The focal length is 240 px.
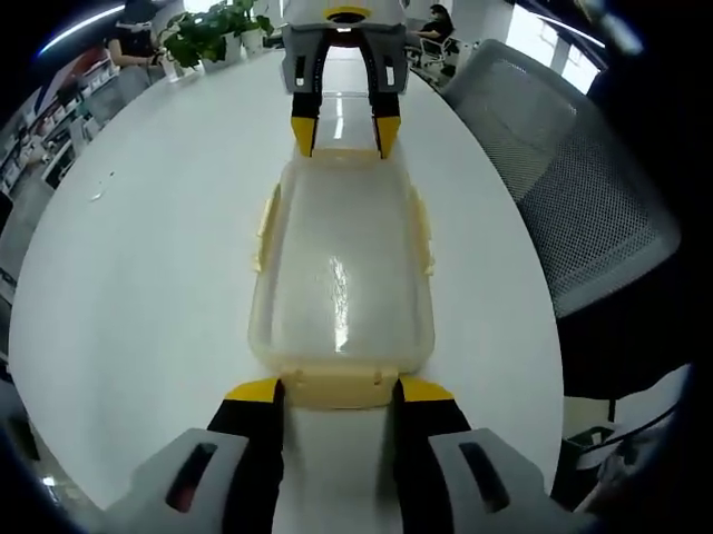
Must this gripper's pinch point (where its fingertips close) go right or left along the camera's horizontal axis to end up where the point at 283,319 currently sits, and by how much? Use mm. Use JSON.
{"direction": "left", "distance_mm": 37}

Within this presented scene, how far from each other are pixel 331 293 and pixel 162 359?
14.0 centimetres

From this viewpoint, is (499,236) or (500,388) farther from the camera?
(499,236)

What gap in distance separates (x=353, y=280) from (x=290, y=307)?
0.043 metres

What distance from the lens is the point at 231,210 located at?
0.598 feet

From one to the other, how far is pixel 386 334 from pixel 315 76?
19.6cm

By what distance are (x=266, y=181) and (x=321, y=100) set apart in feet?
0.290

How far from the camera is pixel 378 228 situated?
167 mm

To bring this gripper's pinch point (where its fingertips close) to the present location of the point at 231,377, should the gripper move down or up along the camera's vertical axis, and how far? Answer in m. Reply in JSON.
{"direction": "down", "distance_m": 0.018}

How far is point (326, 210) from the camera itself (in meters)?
0.172

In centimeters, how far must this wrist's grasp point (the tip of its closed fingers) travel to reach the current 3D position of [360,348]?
1.2

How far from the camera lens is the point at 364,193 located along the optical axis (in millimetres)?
181

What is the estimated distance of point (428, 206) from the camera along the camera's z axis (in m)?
0.190

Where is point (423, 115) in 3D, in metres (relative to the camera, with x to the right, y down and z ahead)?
(0.106, -0.220, 0.273)

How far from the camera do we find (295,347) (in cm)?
13.0

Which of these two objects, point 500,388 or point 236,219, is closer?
point 500,388

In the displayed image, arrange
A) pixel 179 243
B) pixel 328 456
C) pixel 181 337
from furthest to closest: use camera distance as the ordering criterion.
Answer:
pixel 179 243 → pixel 181 337 → pixel 328 456

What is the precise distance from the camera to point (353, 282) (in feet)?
0.486

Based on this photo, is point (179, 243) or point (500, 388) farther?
point (179, 243)

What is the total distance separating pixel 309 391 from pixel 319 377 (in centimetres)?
1.0

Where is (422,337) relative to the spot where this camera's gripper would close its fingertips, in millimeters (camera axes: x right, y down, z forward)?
(48, -8, 13)

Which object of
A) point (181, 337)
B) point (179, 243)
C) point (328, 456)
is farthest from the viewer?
point (179, 243)

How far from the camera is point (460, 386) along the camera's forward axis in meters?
0.128

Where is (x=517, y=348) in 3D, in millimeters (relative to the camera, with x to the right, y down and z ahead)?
(127, 60, 138)

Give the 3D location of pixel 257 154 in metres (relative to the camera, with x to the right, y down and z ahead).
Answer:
(-0.097, -0.123, 0.217)

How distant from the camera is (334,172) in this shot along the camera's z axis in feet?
0.625

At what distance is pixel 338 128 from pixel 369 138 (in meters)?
0.041
